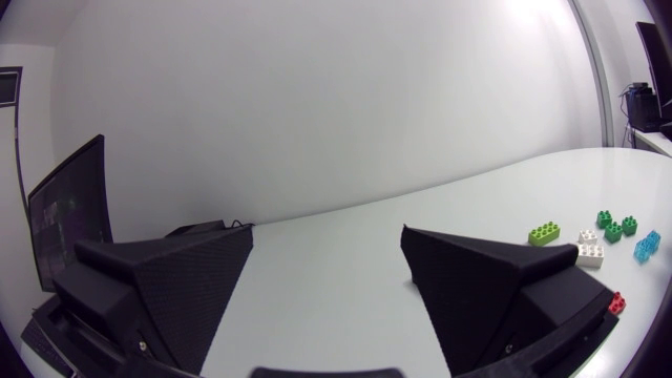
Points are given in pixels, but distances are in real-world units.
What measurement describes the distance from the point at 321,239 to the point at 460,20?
885mm

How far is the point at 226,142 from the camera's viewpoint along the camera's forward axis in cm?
80.2

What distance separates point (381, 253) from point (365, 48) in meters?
0.617

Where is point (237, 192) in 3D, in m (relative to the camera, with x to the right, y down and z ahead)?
(-0.320, 0.080, 0.836)

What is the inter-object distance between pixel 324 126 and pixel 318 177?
6.79 inches

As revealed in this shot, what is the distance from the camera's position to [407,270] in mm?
370

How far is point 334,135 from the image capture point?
767mm

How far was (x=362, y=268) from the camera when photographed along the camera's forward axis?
1.382 feet

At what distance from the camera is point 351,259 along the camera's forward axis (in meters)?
0.463

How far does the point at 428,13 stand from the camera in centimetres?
64.8

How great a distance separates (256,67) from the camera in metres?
0.741

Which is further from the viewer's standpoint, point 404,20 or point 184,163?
point 184,163

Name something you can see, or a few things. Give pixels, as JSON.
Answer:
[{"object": "lime brick", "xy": [543, 233]}]

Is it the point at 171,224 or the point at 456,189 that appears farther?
the point at 171,224

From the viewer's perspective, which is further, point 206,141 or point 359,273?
point 206,141

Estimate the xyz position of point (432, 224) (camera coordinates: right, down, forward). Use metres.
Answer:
(0.250, 0.124, 0.506)

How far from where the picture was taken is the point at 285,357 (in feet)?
0.781

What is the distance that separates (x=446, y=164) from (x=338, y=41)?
552mm
